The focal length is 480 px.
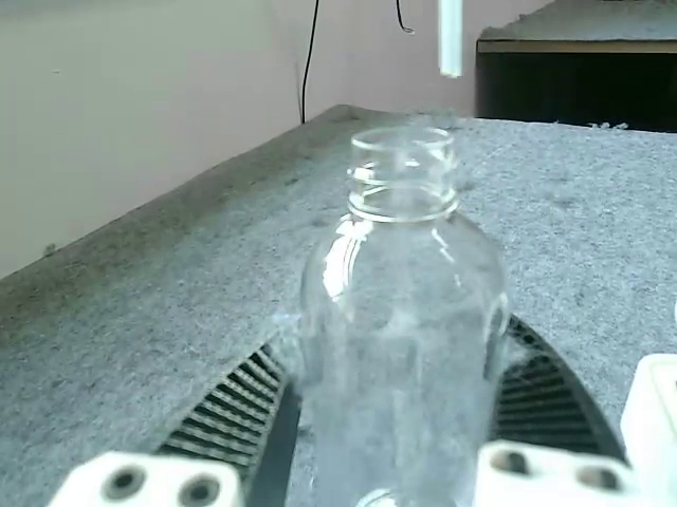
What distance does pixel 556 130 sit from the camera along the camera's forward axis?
560 millimetres

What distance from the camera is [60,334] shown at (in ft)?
1.163

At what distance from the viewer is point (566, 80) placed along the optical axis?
51.33 inches

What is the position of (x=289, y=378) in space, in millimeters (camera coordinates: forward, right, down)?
(111, -11, 29)

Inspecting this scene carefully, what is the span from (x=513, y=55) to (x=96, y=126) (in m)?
1.080

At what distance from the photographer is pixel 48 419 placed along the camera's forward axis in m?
0.286

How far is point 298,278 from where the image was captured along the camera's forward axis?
0.376m

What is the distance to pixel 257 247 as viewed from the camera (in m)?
0.423

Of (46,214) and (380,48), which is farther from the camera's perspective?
(380,48)

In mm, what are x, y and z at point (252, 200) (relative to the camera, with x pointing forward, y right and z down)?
(509, -91, -56)

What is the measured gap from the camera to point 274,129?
67.0 centimetres

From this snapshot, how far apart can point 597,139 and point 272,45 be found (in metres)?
0.412

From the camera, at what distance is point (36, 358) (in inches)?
13.19

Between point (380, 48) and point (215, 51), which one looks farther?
point (380, 48)

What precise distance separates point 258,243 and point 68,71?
0.783ft

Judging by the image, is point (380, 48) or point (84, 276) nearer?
point (84, 276)

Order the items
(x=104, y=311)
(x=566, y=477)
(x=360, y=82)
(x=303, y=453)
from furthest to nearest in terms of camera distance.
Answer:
(x=360, y=82)
(x=104, y=311)
(x=303, y=453)
(x=566, y=477)

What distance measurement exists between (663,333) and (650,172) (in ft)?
0.748

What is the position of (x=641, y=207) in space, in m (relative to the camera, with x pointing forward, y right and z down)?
(0.397, 0.251, -0.037)

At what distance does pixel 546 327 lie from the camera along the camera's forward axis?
0.296 m

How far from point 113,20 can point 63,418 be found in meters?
0.374

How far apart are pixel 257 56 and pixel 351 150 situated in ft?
0.582

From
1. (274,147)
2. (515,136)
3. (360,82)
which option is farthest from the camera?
(360,82)
